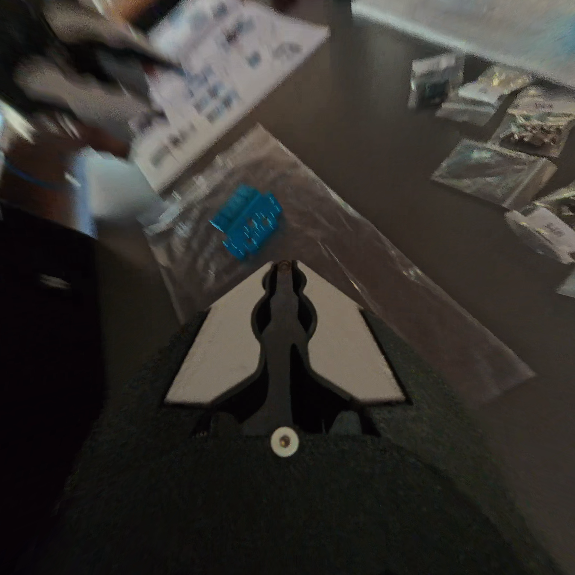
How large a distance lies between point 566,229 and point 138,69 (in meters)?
0.331

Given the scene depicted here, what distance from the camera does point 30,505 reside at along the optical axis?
0.156m

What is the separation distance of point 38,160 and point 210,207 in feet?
0.714

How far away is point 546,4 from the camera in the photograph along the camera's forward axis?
0.636 feet

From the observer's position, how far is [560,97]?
167 mm

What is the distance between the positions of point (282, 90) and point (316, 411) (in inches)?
13.21

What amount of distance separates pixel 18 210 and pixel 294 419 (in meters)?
0.353

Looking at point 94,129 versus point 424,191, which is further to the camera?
point 94,129

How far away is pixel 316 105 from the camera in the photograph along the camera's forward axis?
253mm

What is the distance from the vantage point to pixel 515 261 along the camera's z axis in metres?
0.143

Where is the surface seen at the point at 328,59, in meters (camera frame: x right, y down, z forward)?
(0.046, -0.257, 0.272)

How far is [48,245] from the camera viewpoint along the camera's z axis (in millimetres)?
251

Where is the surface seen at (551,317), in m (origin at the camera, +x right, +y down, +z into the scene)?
(0.140, 0.016, 0.128)

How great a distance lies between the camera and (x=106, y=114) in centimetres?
18.1

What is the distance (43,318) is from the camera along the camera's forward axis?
8.26 inches

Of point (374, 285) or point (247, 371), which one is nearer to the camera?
point (247, 371)

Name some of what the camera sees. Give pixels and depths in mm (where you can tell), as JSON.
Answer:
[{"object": "clear plastic bag", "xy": [358, 258]}, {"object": "small dark nut", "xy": [284, 266], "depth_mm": 198}, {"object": "blue perforated metal bracket", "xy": [247, 225], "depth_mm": 197}]

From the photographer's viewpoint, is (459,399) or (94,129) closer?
(459,399)
